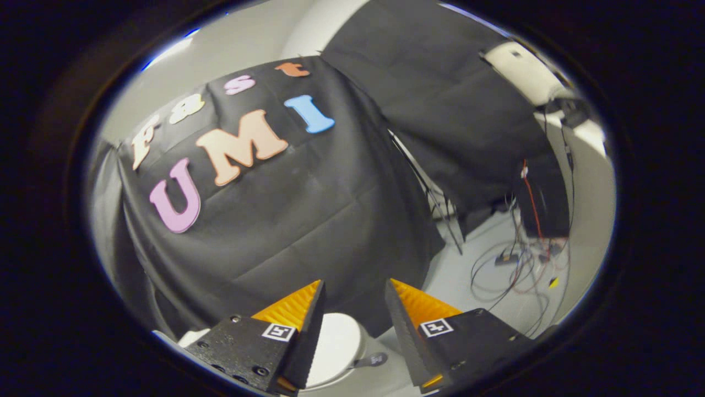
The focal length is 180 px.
Q1. Does point (416, 105) sit beyond the 2000 mm mark from the camera? Reply YES or NO.
A1. NO

Q2. Camera-to-point (379, 202) range? (in mm) Just the number.
A2. 717

Q3. Order point (266, 286) and point (332, 112) by distance to the camera: which is closest?
A3. point (266, 286)

Q4. Can you tell how far point (457, 304) is from the camera? (in mm) Just the number.
A4. 409

Q5. Please give distance of point (332, 112) from point (322, 193). (in mm) Just the number.
A5. 457

Q6. I'd like the distance from the camera to point (460, 106). (in mm) Just the number.
A6. 589

Q7. distance from camera to point (322, 193)? (in mm) Just the number.
A7. 656

